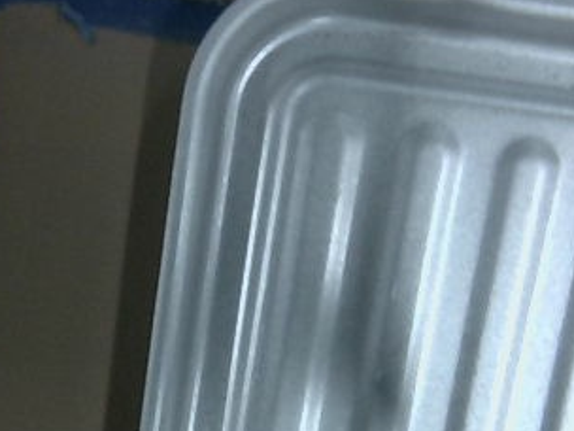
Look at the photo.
Input: how far apart the ribbed silver metal tray at (216, 86) and the spot at (425, 157)
(in millimeters)
Output: About 43 millimeters
Input: So how far away from us is the spot at (231, 17) in this picture, in millimeters?
Output: About 163 millimeters
Input: Does the ribbed silver metal tray at (216, 86) sit beyond the 90 millimeters mark from the camera?
Output: Yes
Input: How far do you reckon the spot at (556, 208) is from the spot at (450, 314), in millimeters?
Output: About 30 millimeters
Input: Depth to the spot at (293, 93), please. (in millimeters)
Output: About 172 millimeters
